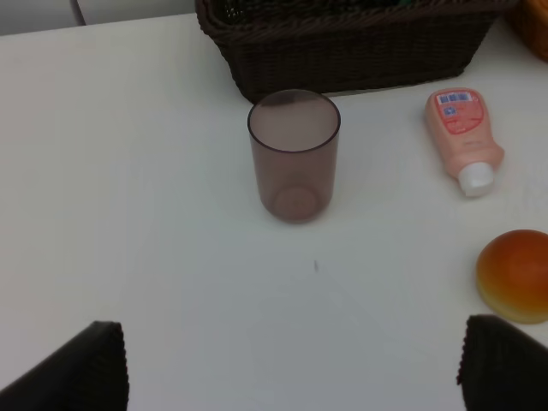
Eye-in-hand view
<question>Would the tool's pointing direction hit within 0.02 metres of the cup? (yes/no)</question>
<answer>No</answer>
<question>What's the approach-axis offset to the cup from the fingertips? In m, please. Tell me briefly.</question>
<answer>Depth-wise, along the approach, the cup lies in front of the fingers by 0.241 metres.</answer>
